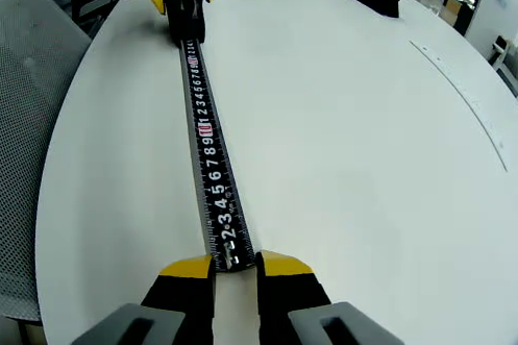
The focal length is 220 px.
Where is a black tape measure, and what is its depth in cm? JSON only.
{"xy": [222, 215], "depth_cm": 12.8}
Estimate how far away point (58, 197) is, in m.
0.154
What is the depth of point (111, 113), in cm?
20.3
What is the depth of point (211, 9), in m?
0.328
